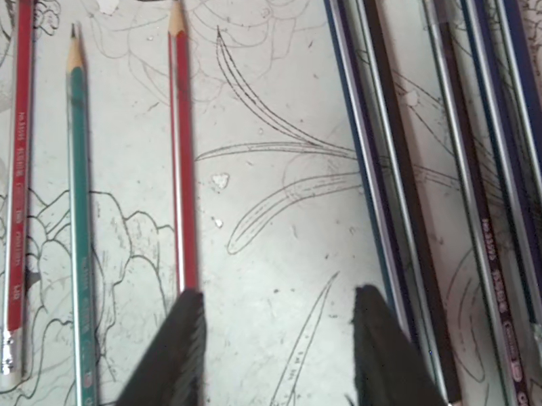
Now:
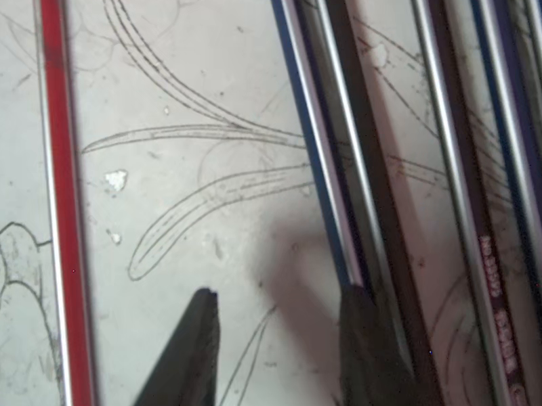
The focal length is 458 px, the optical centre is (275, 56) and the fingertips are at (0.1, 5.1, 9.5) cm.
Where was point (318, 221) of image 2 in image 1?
[366, 212]
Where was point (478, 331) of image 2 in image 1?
[481, 287]
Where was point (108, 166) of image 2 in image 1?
[215, 170]
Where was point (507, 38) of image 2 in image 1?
[498, 90]
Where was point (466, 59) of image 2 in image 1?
[471, 102]
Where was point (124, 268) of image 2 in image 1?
[224, 245]
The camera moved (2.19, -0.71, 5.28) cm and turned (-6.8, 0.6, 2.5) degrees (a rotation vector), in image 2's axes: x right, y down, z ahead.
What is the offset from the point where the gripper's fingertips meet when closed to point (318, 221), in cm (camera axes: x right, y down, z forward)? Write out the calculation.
Match in image 1: (366, 212)
Lens distortion: small
Without the rotation = (366, 212) rotated by (6.8, -0.6, -2.5) degrees = (364, 149)
Disparity in y = 149 − 221 = -72 px
Pixels from centre = 149 − 56 = 93 px
Depth = (focal length × move down − pixels from centre × move ahead) ÷ disparity = (458 × (-0.71) − 93 × 5.28) ÷ (-72) = (-325.18 − 491.04) ÷ (-72) = -816.22 ÷ (-72) = 11.3 cm
Right of the camera ≈ 1.1 cm
Down from the camera ≈ 3.8 cm
Offset = (right, down, depth) − fingertips = (1.1, 3.8, 11.3) − (0.1, 5.1, 9.5) = (1.0, -1.3, 1.8) cm
Would the fingertips close on that exact spot? no
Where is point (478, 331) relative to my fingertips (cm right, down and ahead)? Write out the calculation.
Match in image 1: (481, 287)
Lens distortion: small
Without the rotation = (481, 287) rotated by (6.8, -0.6, -2.5) degrees = (474, 213)
Disparity in y = 213 − 331 = -118 px
Pixels from centre = 213 − 56 = 157 px
Depth = (focal length × move down − pixels from centre × move ahead) ÷ disparity = (458 × (-0.71) − 157 × 5.28) ÷ (-118) = (-325.18 − 828.96) ÷ (-118) = -1154.14 ÷ (-118) = 9.8 cm
Right of the camera ≈ 4.3 cm
Down from the camera ≈ 5.5 cm
Offset = (right, down, depth) − fingertips = (4.3, 5.5, 9.8) − (0.1, 5.1, 9.5) = (4.2, 0.4, 0.3) cm
Would the fingertips close on that exact spot? maybe
